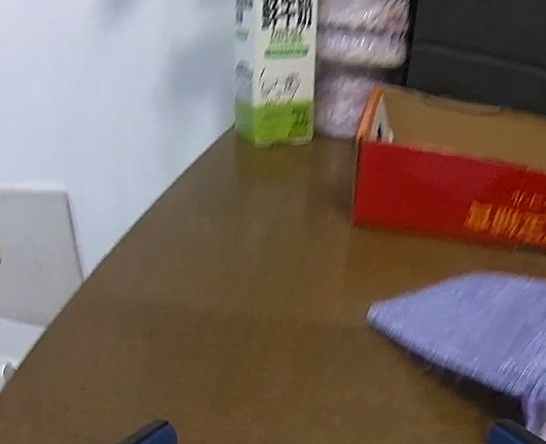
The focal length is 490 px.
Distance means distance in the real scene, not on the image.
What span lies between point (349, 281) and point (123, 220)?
0.627m

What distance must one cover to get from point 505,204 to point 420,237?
0.070m

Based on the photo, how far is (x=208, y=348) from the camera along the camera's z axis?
0.251 m

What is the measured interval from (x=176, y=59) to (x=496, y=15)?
17.69 inches

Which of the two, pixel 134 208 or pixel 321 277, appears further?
pixel 134 208

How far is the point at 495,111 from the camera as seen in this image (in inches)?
20.07

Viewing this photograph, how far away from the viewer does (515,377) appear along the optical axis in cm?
18.0

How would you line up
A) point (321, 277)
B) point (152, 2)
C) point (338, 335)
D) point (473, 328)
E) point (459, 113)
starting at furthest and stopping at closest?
point (152, 2) > point (459, 113) > point (321, 277) > point (338, 335) > point (473, 328)

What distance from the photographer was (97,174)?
2.683 feet

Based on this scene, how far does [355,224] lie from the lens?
379 mm

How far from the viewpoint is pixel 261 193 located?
432 millimetres

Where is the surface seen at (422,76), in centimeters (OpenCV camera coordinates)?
(16.6, -17.2, 52.9)

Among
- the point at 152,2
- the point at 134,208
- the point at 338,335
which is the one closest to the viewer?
the point at 338,335

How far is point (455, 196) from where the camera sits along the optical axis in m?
0.341

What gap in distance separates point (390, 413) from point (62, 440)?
15.5cm

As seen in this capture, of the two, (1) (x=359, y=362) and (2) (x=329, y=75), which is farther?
(2) (x=329, y=75)

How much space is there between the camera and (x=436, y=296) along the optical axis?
0.902 feet

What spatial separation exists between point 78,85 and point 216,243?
0.551 m

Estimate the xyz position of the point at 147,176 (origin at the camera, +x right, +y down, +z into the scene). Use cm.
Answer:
(-21.0, -8.0, 80.0)

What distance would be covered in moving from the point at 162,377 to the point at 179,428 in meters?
0.035

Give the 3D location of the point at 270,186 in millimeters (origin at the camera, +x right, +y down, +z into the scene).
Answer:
(-3, -32, 444)

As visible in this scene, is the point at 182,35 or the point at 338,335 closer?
the point at 338,335

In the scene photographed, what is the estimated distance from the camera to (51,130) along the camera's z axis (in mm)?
797
